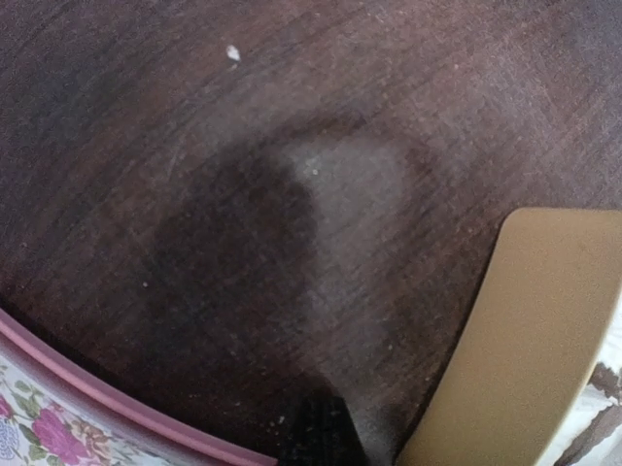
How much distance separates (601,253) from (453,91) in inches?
2.53

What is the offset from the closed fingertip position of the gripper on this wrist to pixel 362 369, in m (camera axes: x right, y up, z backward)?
(0.012, 0.014, -0.003)

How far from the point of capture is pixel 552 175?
0.097m

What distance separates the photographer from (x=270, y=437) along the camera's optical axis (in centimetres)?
9.5

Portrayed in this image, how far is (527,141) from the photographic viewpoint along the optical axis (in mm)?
94

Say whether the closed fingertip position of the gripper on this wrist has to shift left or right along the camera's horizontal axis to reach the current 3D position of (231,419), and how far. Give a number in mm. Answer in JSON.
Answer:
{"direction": "left", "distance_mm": 30}

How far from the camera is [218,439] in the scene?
0.085 m

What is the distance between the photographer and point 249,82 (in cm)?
8.2

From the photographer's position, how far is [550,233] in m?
0.073

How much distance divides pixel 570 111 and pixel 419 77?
68 mm

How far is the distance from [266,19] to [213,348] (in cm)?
9.8

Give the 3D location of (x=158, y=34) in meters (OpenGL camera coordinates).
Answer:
(-0.048, 0.063, -0.077)

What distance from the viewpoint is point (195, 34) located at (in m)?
0.078

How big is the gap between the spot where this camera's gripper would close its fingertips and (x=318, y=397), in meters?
0.005

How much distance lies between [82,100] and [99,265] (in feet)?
0.170

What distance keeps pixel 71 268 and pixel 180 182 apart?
0.151 feet

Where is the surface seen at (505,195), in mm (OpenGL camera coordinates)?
(61, 15, -95)

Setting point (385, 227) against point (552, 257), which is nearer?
point (552, 257)

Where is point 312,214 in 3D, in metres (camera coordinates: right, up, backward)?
(-0.002, 0.008, -0.089)

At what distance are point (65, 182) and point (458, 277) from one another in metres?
0.126

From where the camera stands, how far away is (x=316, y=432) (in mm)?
72

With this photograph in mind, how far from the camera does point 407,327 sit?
0.096 meters

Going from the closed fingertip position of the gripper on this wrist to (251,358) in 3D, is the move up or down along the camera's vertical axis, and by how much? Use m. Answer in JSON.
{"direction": "up", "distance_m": 0.019}
